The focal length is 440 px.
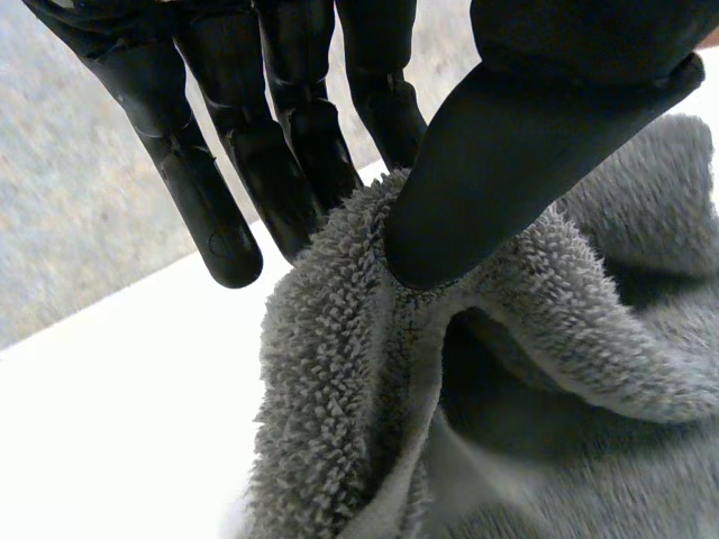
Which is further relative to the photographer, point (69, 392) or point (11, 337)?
point (11, 337)

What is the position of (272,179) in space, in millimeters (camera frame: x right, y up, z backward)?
(-26, 28, -129)

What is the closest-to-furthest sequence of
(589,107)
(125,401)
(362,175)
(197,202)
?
(589,107), (197,202), (125,401), (362,175)

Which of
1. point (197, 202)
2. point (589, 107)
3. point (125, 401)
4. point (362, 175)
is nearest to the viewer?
point (589, 107)

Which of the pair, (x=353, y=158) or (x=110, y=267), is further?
(x=353, y=158)

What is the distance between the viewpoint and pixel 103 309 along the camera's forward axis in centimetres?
55.2

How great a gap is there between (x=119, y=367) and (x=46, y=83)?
1.256ft

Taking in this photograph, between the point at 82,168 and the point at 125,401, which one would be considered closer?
the point at 125,401

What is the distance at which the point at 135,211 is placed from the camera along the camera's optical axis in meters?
0.602

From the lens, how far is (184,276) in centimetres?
56.2

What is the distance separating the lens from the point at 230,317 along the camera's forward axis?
1.336 ft

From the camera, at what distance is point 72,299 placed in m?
0.581

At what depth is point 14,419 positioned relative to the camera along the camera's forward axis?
36.0cm

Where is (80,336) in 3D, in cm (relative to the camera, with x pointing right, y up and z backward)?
(-31.4, -7.1, -49.0)

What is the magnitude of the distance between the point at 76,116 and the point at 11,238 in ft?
0.562

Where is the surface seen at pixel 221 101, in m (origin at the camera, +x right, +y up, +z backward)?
(-0.040, 0.049, -0.126)

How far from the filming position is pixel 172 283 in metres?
0.555

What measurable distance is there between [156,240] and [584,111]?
0.646 metres

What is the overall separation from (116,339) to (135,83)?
0.406m

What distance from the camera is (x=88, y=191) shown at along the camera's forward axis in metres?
0.569

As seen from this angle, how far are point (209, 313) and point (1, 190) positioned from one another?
32.9 cm

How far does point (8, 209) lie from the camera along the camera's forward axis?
0.530 m
